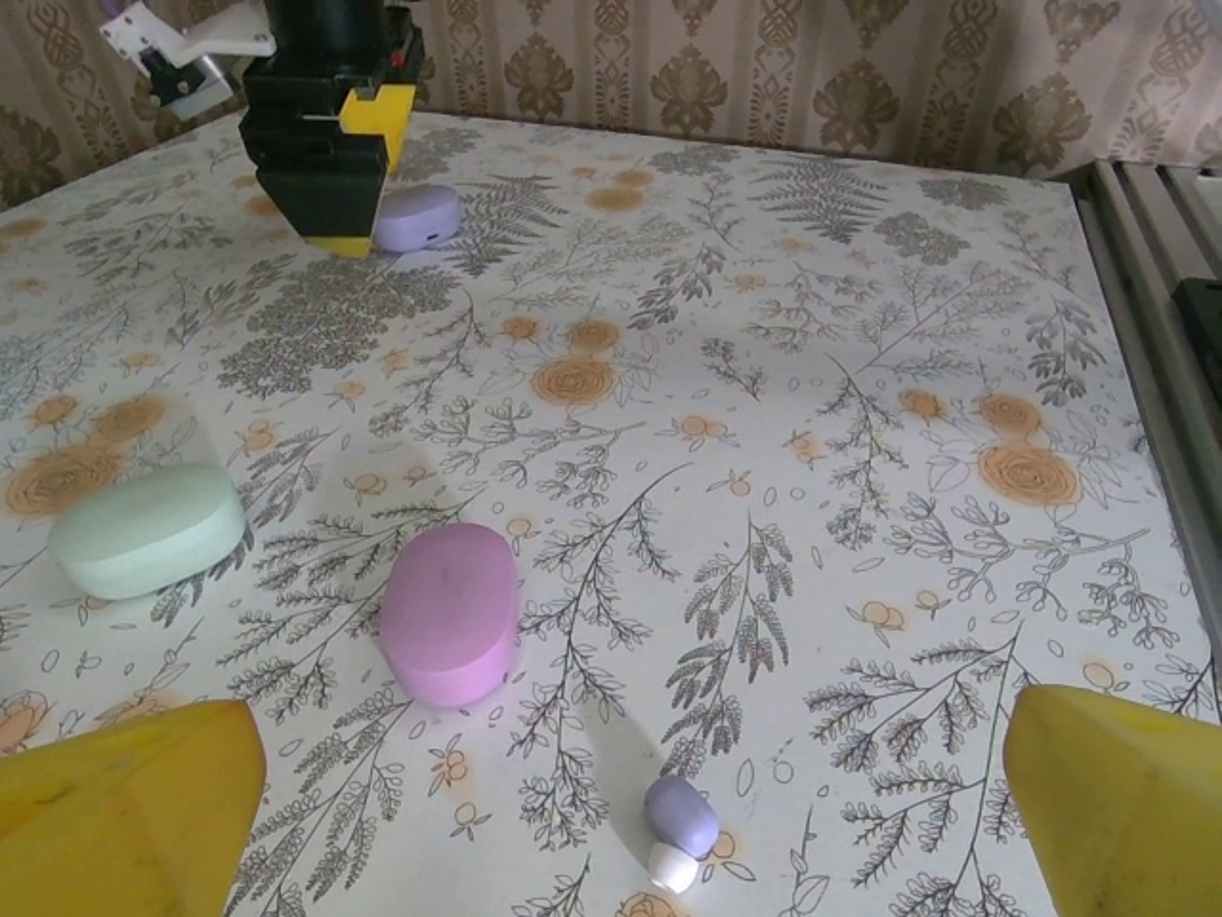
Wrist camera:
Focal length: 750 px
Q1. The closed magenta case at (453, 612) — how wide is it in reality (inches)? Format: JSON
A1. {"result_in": 1.6}

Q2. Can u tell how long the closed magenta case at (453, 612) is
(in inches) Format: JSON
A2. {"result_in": 2.3}

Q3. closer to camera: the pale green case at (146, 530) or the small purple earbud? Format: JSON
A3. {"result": "small purple earbud"}

